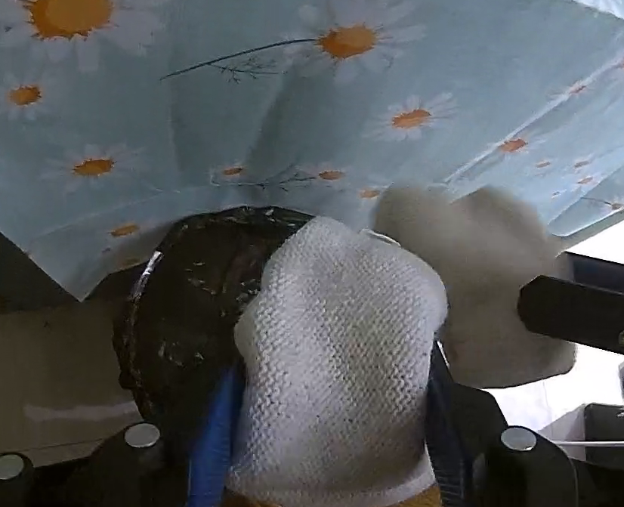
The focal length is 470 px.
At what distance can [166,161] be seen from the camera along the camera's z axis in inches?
10.31

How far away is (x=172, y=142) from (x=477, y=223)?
0.163 metres

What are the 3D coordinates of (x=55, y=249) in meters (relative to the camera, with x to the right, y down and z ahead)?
(-0.207, -0.001, 0.336)

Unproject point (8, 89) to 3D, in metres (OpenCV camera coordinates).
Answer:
(-0.114, -0.059, 0.139)

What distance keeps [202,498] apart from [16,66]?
0.480 feet

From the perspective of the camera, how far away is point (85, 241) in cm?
35.4

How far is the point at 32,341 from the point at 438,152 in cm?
82.6

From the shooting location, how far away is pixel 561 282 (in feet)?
0.420

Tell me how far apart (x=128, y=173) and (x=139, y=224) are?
0.118m

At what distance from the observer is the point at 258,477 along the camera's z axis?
0.094 metres

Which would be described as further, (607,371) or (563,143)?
(607,371)

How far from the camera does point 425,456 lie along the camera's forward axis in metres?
0.099

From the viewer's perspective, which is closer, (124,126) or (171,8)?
(171,8)

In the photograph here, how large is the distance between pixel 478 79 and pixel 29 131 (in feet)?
0.725

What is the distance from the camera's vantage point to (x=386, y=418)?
96 millimetres

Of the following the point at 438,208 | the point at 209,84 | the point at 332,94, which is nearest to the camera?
the point at 438,208

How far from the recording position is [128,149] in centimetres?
22.8

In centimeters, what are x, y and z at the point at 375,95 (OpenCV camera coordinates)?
(3.2, -7.9, 22.2)

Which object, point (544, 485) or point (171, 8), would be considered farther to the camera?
point (171, 8)

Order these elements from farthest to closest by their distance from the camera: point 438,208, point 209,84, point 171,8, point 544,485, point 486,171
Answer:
point 486,171, point 209,84, point 438,208, point 171,8, point 544,485

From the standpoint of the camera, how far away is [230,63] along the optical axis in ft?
0.559

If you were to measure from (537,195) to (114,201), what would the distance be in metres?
0.497

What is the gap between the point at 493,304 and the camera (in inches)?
5.58
